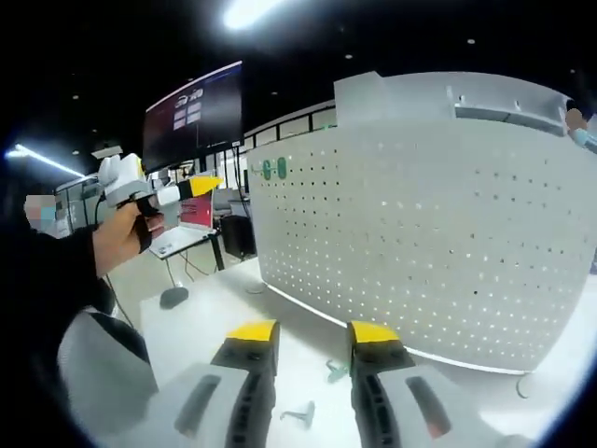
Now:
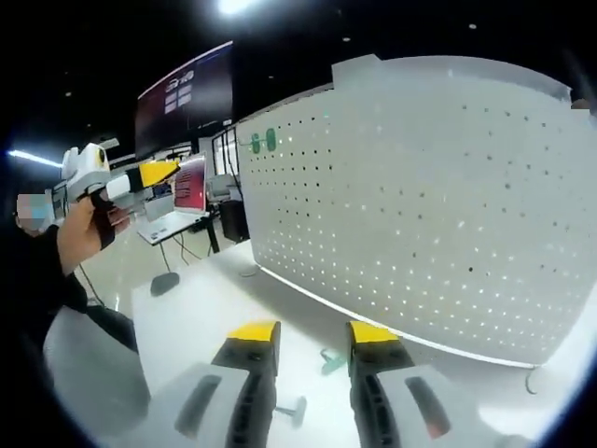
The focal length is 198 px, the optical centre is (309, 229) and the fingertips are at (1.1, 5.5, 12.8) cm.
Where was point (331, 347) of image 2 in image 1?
[336, 358]
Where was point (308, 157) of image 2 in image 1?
[317, 186]
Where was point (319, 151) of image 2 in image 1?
[327, 182]
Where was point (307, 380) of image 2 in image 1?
[314, 387]
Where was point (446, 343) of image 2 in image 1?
[440, 354]
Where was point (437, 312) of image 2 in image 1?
[431, 326]
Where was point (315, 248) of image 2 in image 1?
[322, 270]
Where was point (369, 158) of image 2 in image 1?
[372, 190]
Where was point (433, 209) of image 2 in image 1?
[427, 238]
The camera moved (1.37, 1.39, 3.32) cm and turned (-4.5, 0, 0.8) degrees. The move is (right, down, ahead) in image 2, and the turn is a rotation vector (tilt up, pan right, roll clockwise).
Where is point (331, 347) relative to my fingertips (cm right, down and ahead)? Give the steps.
Same point in image 1: (336, 358)
Lens distortion: too large to triangulate
Depth by eye: about 27.0 cm
Right of the camera: about 3.5 cm
Down from the camera: about 18.7 cm
From the fingertips = (right, down, depth) - fingertips = (3.5, 18.7, 27.0) - (1.1, 5.5, 12.8) = (2.4, 13.2, 14.2) cm
Between the fingers? no
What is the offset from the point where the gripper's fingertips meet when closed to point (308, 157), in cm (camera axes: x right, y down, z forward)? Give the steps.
Same point in image 1: (317, 186)
Lens distortion: too large to triangulate
Depth by eye: about 28.9 cm
Right of the camera: about -0.2 cm
Down from the camera: about -11.0 cm
From the fingertips = (right, down, depth) - fingertips = (-0.2, -11.0, 28.9) - (1.1, 5.5, 12.8) = (-1.3, -16.5, 16.1) cm
Between the fingers? no
